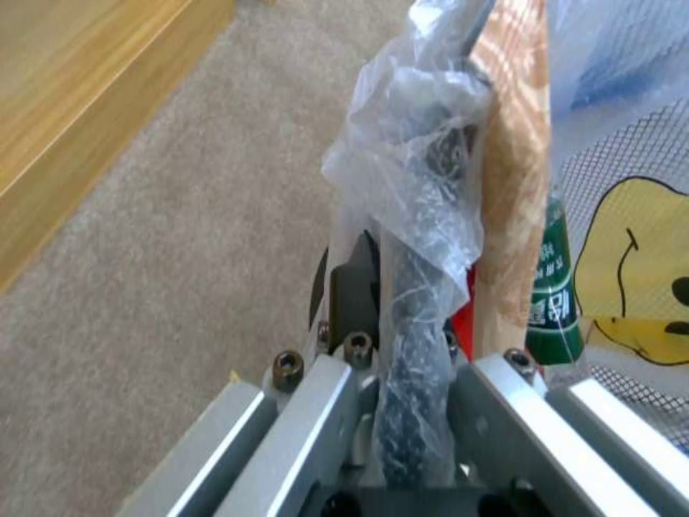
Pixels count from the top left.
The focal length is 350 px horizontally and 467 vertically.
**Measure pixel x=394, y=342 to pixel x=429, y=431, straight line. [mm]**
21 mm

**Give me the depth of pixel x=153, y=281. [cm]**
44.8 cm

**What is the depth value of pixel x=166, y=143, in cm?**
52.3 cm

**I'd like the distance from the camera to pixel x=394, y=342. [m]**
0.101 m

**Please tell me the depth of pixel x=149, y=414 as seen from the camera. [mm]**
394 mm

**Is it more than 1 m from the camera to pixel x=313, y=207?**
no

